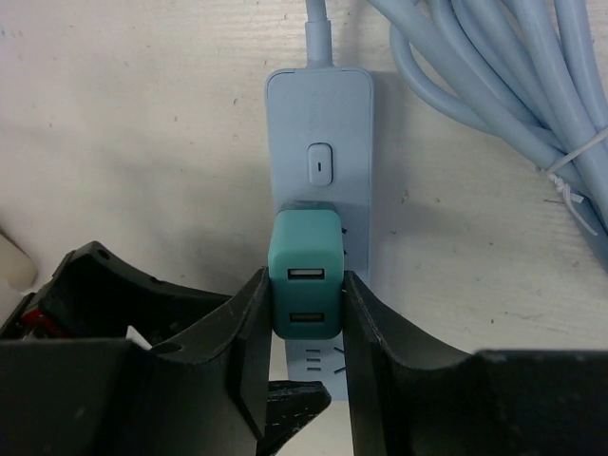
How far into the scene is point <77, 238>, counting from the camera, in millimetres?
306

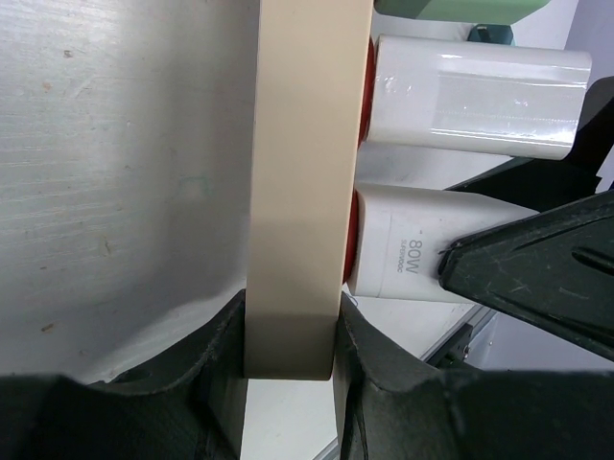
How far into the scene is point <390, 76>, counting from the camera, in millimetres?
92

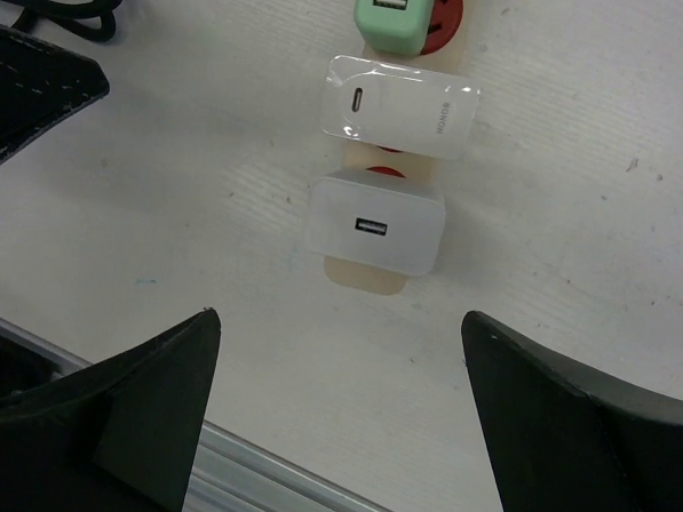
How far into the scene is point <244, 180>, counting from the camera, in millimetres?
272

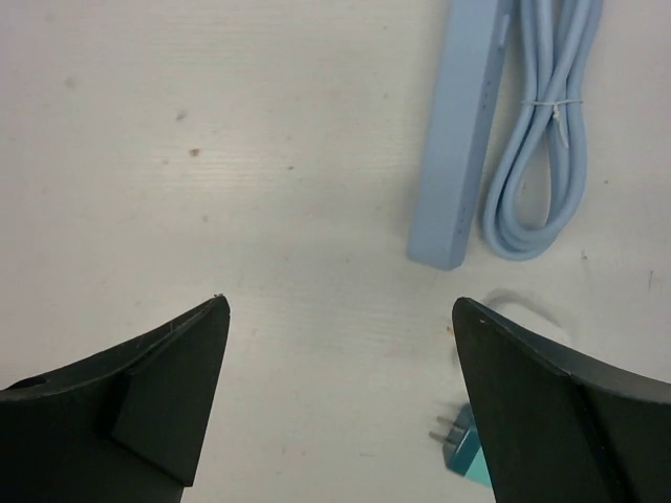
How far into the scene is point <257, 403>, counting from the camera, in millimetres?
317

